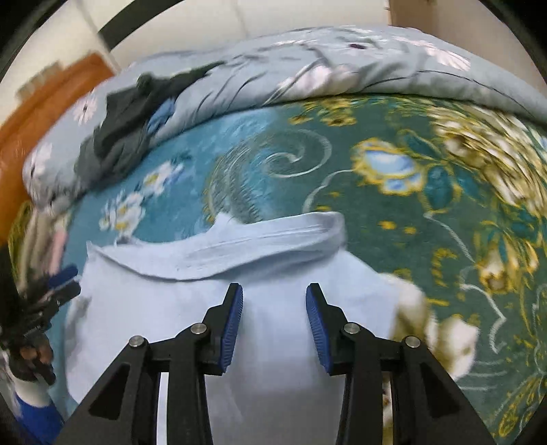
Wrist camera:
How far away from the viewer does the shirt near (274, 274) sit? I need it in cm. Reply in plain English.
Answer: About 14.9 cm.
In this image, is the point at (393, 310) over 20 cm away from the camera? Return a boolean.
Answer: false
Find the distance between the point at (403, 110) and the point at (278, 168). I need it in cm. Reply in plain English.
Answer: It comes to 20.4 cm.
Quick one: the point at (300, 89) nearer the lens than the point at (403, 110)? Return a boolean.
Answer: false
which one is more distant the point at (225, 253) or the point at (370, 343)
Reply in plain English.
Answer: The point at (225, 253), it's more distant.
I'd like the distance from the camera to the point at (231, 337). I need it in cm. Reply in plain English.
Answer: Its depth is about 8.7 cm.
